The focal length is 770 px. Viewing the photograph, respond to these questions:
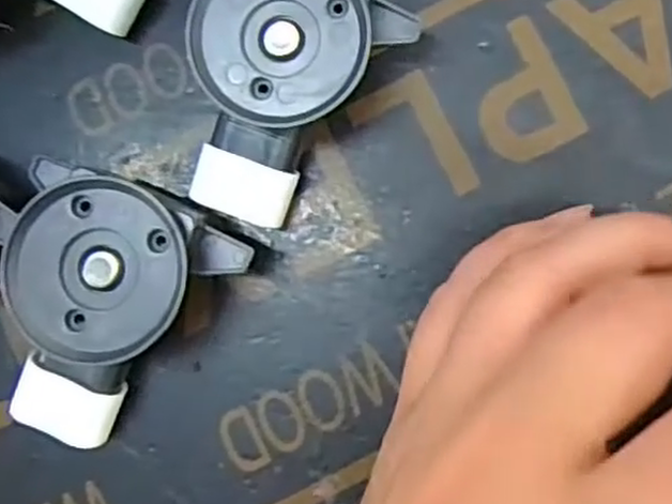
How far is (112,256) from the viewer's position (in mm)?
186

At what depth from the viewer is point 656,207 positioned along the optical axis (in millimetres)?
196

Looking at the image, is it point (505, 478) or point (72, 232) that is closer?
point (505, 478)

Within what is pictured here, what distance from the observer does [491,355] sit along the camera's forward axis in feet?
0.478

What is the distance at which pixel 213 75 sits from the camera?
18.2 cm

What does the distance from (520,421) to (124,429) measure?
0.382ft

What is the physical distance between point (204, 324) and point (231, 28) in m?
0.077

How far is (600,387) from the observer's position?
130 mm

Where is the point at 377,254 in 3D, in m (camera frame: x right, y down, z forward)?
(0.011, 0.000, 0.204)

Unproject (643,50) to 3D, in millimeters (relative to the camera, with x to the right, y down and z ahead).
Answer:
(82, -54, 196)

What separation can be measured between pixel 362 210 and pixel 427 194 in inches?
0.70

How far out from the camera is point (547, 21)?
0.198 meters

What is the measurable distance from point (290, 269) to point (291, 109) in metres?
0.046

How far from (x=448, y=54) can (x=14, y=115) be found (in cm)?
12.2

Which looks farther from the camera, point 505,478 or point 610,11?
point 610,11

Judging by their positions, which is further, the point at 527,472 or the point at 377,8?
the point at 377,8

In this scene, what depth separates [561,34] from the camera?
198 mm

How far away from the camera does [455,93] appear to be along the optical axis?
7.94 inches

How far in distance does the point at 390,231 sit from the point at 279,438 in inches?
2.37

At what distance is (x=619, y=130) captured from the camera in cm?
19.7

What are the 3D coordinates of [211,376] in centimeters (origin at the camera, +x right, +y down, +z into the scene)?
(-3.2, 3.2, 20.9)
